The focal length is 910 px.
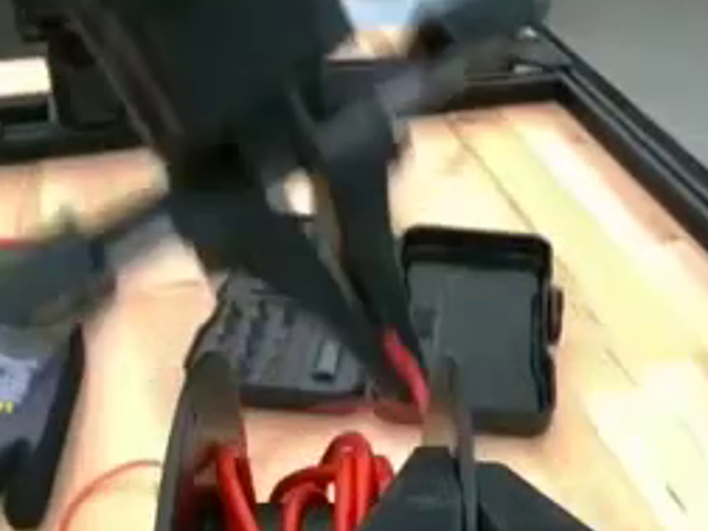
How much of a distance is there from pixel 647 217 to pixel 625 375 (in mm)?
167

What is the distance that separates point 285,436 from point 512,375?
4.86 inches

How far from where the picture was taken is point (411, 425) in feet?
1.47

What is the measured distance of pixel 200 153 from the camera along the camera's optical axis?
10.01 inches

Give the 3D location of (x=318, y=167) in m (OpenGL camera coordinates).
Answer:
(-0.010, 0.028, -0.267)

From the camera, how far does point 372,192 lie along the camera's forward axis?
0.872ft

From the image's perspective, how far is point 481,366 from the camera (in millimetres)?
479

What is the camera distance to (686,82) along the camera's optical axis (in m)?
2.64

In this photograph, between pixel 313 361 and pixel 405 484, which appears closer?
pixel 405 484

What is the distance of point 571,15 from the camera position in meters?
3.06

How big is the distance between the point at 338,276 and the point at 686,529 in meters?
0.23

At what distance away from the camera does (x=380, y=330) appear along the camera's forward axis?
27.1 cm

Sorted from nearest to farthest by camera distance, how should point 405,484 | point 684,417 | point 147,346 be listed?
point 405,484
point 684,417
point 147,346

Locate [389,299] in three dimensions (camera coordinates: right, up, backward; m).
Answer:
(0.011, -0.010, -0.272)

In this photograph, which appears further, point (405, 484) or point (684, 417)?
point (684, 417)

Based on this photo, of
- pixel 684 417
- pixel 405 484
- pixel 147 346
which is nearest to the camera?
pixel 405 484

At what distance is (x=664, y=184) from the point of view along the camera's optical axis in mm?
624

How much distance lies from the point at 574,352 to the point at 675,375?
55 millimetres

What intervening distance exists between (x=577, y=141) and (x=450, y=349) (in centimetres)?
27.6

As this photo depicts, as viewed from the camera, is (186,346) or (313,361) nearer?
(313,361)

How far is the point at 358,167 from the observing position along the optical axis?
0.861ft

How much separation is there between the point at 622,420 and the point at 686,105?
7.454 ft

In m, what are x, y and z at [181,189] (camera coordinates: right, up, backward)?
(-0.047, 0.020, -0.255)
